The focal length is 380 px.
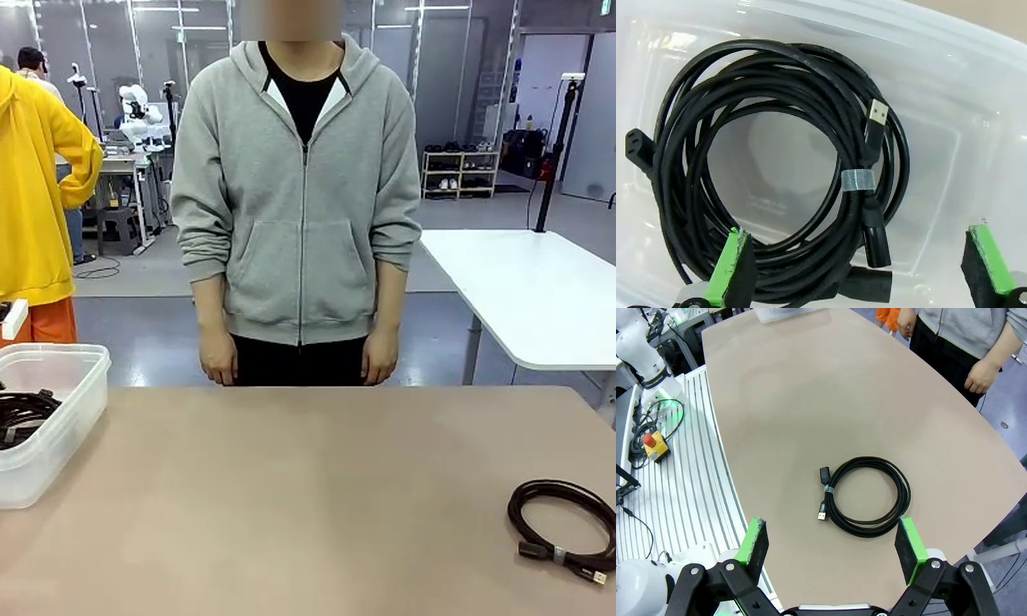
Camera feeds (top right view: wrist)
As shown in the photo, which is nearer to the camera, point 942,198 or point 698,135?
point 698,135

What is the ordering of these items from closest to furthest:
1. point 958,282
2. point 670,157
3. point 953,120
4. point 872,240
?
point 872,240
point 670,157
point 953,120
point 958,282

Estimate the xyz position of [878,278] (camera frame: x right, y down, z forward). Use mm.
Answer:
(38, 85, 245)

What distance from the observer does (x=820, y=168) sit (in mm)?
263

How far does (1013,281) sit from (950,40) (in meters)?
0.093

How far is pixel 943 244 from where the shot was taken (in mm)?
263

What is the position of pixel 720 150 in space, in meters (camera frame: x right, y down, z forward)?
(-0.075, -0.002, 0.272)

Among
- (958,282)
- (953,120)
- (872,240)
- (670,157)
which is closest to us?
(872,240)

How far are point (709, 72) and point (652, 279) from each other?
0.152 m

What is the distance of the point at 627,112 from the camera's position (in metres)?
0.277

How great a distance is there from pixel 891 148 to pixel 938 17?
110 millimetres

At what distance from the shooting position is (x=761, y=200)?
275mm

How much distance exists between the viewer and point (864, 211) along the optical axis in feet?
0.606

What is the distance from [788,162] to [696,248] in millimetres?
88

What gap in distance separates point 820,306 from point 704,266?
3.75 inches

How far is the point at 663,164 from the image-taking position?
0.224 metres

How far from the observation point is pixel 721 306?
0.103 meters

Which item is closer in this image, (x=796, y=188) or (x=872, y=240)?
(x=872, y=240)

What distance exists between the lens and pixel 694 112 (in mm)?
214

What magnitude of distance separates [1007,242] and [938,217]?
2.44 inches

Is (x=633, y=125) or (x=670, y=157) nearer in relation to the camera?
(x=670, y=157)

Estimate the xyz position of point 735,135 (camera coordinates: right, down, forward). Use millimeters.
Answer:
(-63, -13, 268)

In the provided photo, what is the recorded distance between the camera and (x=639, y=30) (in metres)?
0.259
